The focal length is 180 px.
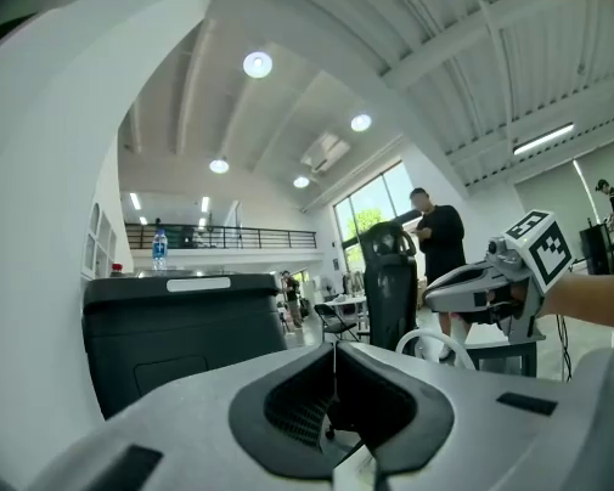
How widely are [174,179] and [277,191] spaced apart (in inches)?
134.52

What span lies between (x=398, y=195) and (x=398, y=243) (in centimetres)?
475.9

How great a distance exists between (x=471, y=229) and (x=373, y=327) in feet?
13.981

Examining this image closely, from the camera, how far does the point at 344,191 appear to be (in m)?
6.275

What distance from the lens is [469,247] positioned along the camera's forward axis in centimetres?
311.4

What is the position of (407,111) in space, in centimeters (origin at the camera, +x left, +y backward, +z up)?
(-92.4, -137.9, 130.1)

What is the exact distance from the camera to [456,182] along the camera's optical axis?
2727 millimetres

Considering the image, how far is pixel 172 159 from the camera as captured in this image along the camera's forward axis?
15.140 feet

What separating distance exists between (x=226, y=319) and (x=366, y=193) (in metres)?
5.948

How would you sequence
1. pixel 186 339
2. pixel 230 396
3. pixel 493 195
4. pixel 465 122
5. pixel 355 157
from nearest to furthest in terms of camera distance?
pixel 230 396 < pixel 186 339 < pixel 465 122 < pixel 493 195 < pixel 355 157

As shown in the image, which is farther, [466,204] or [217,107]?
[217,107]

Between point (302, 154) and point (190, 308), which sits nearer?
point (190, 308)

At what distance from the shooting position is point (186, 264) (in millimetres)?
4712

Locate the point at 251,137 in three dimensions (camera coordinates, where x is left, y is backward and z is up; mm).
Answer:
(1619, -4762, 3034)

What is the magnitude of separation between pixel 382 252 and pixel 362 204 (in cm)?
553.9

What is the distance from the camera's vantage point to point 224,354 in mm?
368

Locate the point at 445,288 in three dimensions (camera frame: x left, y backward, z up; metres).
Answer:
(-0.171, -0.188, -0.053)

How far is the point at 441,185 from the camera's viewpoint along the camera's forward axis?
140.95 inches

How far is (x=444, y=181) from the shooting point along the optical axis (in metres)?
3.531

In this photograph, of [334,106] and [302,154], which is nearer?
[334,106]

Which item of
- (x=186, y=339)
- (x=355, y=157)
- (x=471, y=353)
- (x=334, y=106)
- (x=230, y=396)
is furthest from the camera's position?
(x=355, y=157)

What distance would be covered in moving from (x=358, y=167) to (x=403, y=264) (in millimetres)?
5276

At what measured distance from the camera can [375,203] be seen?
5372 millimetres
